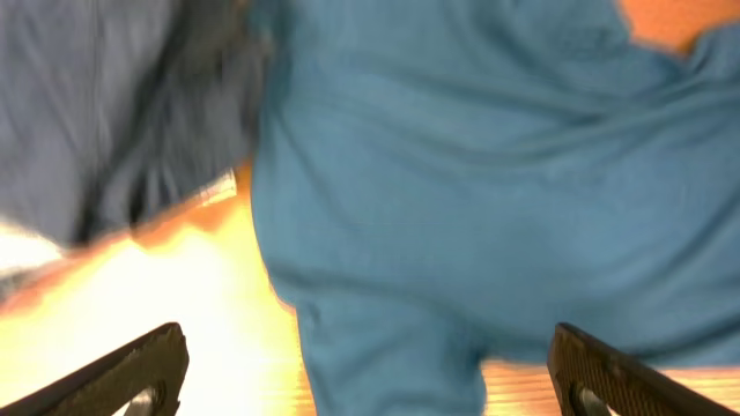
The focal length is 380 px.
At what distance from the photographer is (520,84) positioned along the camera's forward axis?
1.352 ft

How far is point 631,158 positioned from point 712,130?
11.7 centimetres

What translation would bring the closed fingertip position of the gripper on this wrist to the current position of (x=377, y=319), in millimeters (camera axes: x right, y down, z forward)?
(8, 76, 278)

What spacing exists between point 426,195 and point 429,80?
0.405ft

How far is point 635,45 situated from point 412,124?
290mm

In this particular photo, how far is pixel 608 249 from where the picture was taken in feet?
1.355

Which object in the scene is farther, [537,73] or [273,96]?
[537,73]

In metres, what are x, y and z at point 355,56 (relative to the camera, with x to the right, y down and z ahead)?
(-0.016, -0.159, 0.389)

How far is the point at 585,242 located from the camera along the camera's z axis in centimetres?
41.0

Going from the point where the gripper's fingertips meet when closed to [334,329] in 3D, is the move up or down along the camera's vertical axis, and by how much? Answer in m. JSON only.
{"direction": "down", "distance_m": 0.085}

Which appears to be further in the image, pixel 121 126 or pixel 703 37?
pixel 703 37

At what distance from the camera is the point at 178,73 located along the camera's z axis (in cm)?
27.4

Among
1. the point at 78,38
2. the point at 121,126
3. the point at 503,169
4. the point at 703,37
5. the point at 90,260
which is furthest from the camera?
the point at 703,37

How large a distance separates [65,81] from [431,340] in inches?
14.12

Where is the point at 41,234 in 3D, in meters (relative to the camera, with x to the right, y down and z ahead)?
(-0.228, 0.017, 0.257)

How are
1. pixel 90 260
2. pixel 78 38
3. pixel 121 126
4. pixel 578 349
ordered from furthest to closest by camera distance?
pixel 90 260
pixel 121 126
pixel 78 38
pixel 578 349

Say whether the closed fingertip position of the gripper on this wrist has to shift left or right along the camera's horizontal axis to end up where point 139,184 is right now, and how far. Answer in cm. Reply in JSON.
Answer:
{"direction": "left", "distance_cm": 16.7}

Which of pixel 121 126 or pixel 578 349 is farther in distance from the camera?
pixel 121 126

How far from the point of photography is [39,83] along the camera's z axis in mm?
221

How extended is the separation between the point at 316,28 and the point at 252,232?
0.716 ft

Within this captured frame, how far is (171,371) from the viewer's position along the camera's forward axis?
8.9cm

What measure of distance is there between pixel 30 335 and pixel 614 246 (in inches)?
22.94

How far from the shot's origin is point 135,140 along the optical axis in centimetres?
25.9

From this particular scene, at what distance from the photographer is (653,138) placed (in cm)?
43.1

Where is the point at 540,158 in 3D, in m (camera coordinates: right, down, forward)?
(0.186, -0.055, 0.409)

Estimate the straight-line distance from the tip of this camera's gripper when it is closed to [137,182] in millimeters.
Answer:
247

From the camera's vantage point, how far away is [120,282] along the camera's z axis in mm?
342
